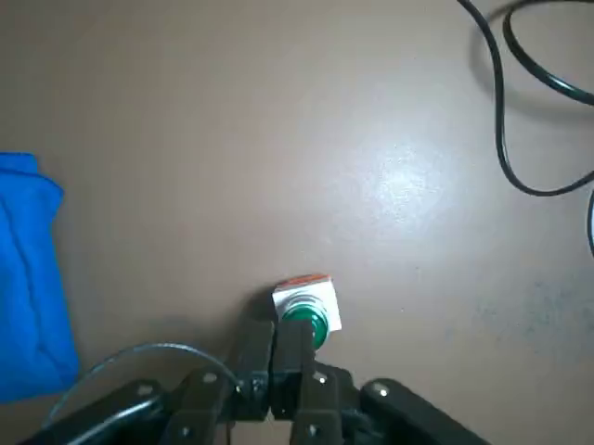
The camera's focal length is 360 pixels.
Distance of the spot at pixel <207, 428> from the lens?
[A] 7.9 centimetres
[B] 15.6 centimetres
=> [A]
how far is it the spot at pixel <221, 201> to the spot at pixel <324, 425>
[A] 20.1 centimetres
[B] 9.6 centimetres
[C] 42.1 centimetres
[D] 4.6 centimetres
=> [A]
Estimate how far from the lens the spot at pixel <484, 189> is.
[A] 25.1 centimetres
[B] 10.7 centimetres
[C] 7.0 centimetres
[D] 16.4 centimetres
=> [A]
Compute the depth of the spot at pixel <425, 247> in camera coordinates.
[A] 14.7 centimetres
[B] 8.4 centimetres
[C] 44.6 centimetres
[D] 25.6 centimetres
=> [D]
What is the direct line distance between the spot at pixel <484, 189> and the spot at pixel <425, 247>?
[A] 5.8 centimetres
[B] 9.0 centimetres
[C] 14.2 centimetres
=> [A]
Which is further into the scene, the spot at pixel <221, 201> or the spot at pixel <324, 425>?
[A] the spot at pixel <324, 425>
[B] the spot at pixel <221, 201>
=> [B]
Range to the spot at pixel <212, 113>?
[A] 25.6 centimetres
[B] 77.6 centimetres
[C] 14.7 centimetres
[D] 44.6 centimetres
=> [A]
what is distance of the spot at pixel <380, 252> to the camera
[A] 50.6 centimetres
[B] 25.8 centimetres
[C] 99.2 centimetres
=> [B]
